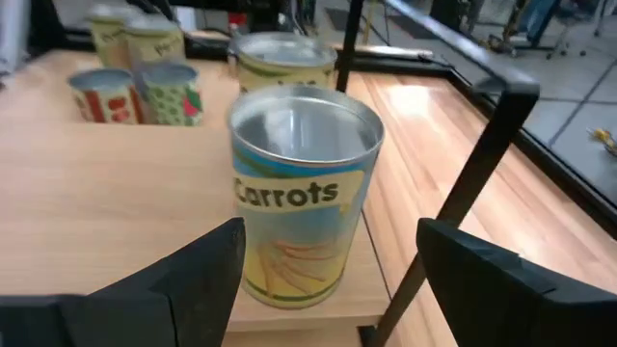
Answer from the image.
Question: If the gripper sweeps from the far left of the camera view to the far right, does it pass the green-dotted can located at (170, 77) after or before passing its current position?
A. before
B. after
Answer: A.

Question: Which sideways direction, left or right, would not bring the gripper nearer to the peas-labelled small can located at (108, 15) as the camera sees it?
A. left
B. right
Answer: B.

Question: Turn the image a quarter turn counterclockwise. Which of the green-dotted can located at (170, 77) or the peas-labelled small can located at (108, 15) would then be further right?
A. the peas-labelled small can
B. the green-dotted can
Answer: B.

